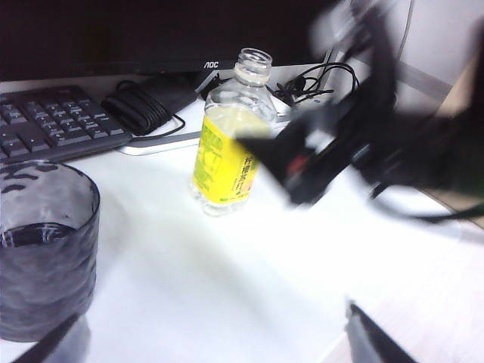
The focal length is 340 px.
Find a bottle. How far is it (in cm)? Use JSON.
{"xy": [239, 107], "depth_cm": 30.8}
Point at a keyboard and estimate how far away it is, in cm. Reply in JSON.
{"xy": [56, 124], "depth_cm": 37.1}
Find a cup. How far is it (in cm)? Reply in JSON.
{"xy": [49, 200], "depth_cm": 23.6}
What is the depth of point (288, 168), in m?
0.24
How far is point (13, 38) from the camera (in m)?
0.31
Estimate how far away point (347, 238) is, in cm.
40.0
